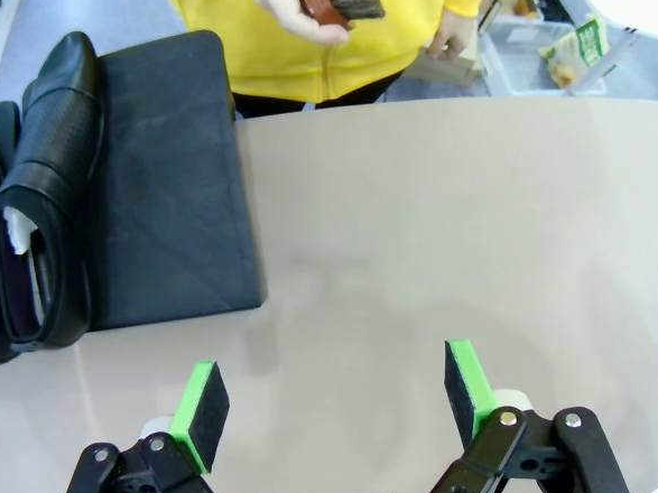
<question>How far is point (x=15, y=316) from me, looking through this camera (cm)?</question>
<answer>Roughly 25.1 cm.</answer>
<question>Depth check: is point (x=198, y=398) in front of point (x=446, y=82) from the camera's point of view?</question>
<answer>Yes.</answer>
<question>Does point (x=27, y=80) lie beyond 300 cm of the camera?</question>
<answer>No.</answer>
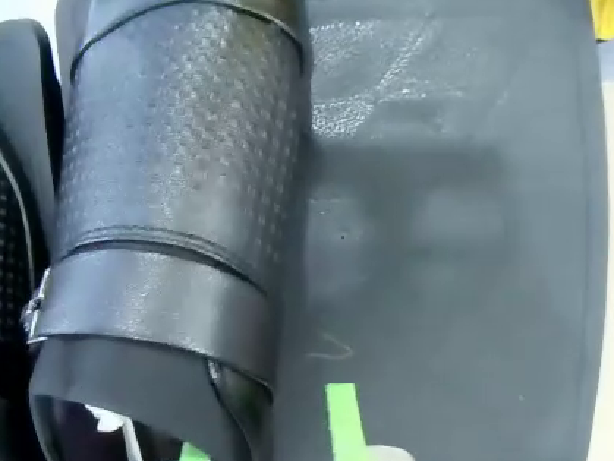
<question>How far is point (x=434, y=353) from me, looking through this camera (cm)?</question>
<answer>Roughly 20.5 cm.</answer>
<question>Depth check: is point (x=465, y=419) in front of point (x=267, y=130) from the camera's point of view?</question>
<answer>No.</answer>
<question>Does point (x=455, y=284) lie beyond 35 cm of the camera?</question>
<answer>No.</answer>
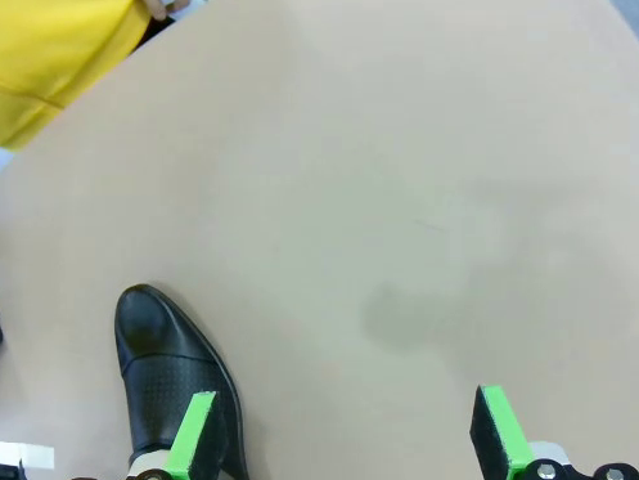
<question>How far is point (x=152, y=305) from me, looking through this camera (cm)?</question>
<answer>Roughly 37.5 cm.</answer>
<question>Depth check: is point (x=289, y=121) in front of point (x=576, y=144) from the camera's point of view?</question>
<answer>No.</answer>
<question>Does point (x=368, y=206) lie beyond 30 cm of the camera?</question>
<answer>Yes.</answer>
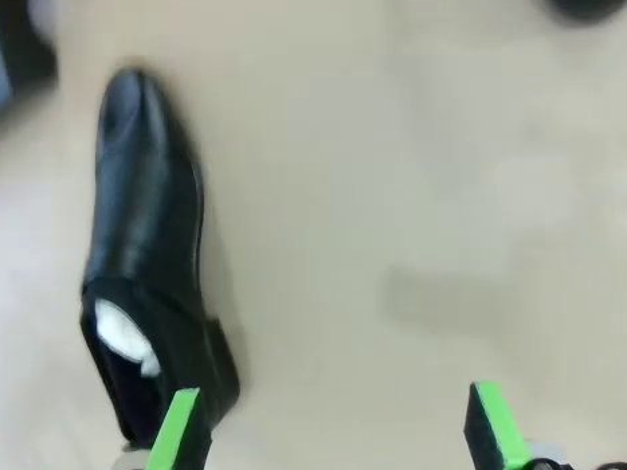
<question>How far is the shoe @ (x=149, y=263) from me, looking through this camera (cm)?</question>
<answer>Roughly 29.3 cm.</answer>
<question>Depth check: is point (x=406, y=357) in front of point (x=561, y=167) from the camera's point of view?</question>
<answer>No.</answer>
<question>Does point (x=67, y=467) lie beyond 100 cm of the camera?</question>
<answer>No.</answer>
